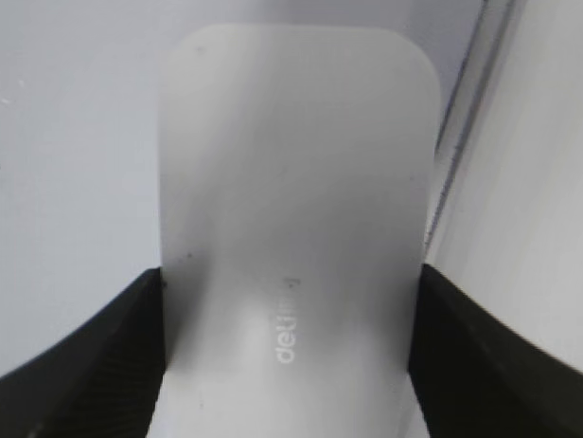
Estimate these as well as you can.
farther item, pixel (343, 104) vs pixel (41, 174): Pixel (41, 174).
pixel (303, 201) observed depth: 10.8 centimetres.
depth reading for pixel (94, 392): 7.4 centimetres.
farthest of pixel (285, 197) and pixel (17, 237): Pixel (17, 237).
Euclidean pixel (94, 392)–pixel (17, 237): 22.0 centimetres.
